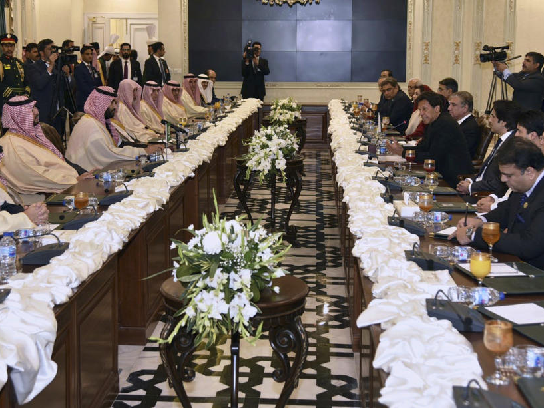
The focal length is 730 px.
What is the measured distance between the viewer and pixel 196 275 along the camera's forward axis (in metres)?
2.51

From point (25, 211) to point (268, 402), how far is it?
1.50 m

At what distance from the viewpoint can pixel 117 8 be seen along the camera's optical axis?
17.0 m

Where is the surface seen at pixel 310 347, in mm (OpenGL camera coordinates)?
(232, -860, -4357)

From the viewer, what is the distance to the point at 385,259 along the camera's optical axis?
9.14 feet

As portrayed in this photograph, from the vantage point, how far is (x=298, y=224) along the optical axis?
766cm

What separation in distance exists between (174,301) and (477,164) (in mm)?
4680

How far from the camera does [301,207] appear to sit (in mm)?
8520

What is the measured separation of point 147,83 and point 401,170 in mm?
5335

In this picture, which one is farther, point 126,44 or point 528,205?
point 126,44

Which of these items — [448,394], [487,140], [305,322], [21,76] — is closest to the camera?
[448,394]

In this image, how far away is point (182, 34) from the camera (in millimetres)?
16319

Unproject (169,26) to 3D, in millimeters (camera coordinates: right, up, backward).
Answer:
(-2298, 3985, -16291)

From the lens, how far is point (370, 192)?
167 inches

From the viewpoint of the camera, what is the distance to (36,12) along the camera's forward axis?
46.0 feet

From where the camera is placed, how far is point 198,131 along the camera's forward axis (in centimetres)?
763

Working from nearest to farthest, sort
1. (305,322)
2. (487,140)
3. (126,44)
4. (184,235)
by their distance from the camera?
1. (305,322)
2. (184,235)
3. (487,140)
4. (126,44)

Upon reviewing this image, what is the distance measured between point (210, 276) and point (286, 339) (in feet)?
1.82

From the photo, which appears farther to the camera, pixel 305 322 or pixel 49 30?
pixel 49 30

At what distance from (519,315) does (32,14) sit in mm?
13171

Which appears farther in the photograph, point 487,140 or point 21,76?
point 21,76

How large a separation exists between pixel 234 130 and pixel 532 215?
19.5ft

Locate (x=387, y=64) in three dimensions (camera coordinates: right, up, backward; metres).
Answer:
(2.55, 3.09, -16.02)
